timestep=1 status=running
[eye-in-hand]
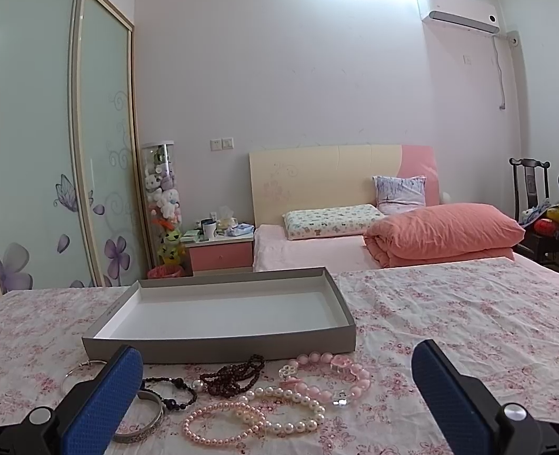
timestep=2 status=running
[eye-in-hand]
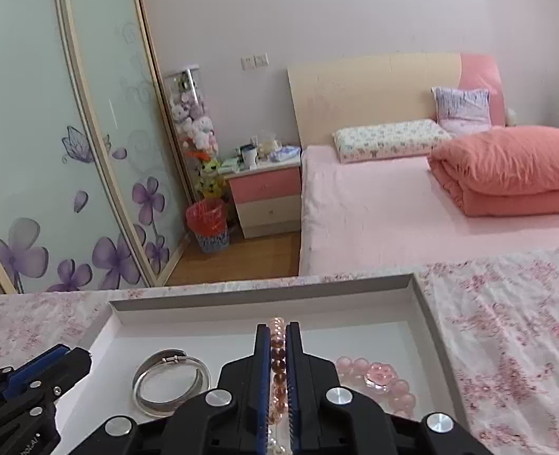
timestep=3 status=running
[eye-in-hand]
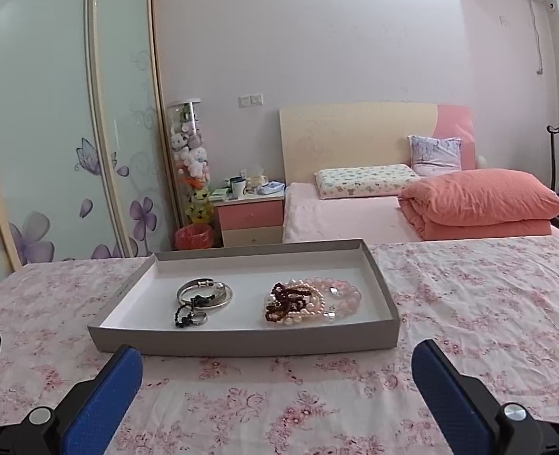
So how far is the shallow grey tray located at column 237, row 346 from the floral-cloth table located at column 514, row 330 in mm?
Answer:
293mm.
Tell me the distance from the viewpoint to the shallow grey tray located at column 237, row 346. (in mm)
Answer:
288mm.
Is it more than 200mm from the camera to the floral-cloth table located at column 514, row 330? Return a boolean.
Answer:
True
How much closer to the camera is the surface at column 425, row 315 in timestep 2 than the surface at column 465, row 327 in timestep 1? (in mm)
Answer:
110mm.
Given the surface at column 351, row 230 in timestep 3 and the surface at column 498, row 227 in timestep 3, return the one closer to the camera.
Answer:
The surface at column 498, row 227 in timestep 3.
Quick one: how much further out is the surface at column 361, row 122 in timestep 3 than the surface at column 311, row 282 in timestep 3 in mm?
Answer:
1790mm.
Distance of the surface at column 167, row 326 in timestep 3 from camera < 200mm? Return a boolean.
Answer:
False
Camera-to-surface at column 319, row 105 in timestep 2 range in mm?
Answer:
1978mm.
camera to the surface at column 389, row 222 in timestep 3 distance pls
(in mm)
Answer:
1496mm.
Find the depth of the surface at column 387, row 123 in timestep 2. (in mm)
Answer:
1920mm.
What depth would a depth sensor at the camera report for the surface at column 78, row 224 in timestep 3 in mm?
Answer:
1318mm.
